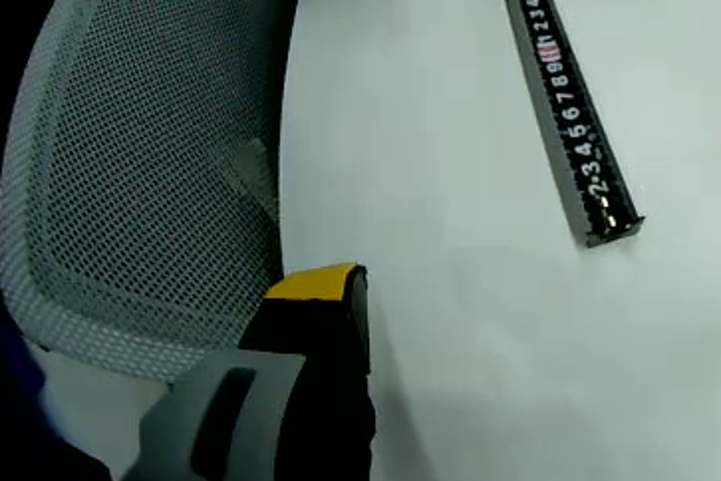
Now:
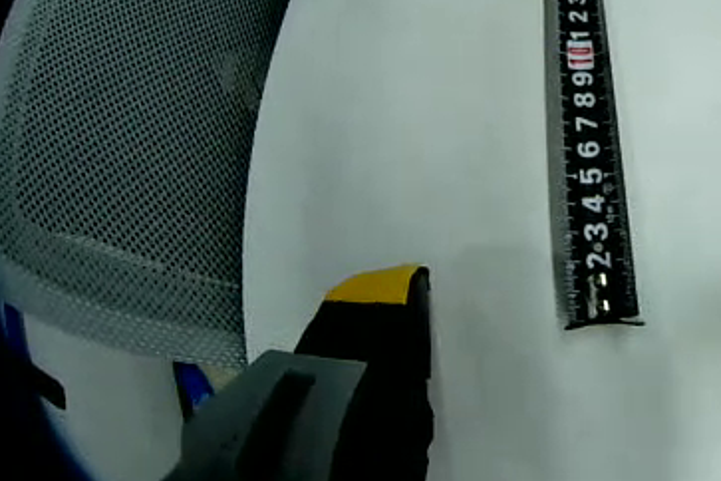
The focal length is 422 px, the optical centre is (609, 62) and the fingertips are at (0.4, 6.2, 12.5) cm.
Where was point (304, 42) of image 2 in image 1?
[309, 94]
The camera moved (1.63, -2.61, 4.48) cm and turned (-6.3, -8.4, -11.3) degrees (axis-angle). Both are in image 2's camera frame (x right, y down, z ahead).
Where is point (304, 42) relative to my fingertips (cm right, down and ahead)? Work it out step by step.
Same point in image 1: (309, 94)
Lens distortion: large, but it mostly cancels out here
With the camera's turn undone = (309, 94) rotated by (6.3, 8.4, 11.3) degrees = (396, -2)
Shift in x = 396 - 304 = 92 px
Pixels from centre = 396 - 609 = -213 px
Depth = (focal length · move right - pixels from centre · move ahead) / shift = (422 · 1.63 - (-213) · 4.48) / 92 = (687.86 - (-954.24)) / 92 = 1642.1 / 92 = 17.8 cm
Right of the camera ≈ -15.9 cm
Down from the camera ≈ -1.0 cm
Offset = (right, down, depth) - fingertips = (-15.9, -1.0, 17.8) - (0.4, 6.2, 12.5) = (-16.3, -7.2, 5.3) cm
Is that point where the fingertips would close? no
